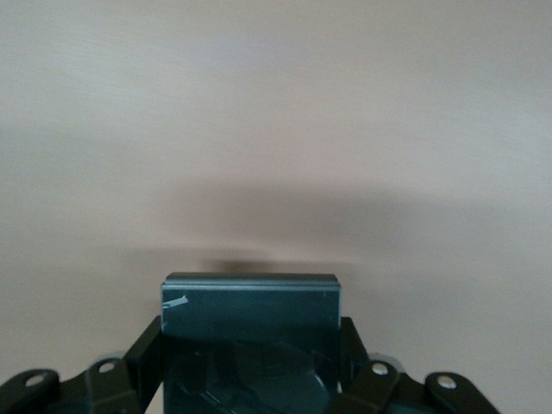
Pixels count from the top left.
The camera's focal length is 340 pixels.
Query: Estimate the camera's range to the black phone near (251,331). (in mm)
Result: ~132 mm
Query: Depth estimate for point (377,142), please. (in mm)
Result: ~181 mm
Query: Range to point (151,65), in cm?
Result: ~16.5 cm
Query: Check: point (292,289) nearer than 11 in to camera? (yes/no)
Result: yes
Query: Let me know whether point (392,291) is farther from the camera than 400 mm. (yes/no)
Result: no
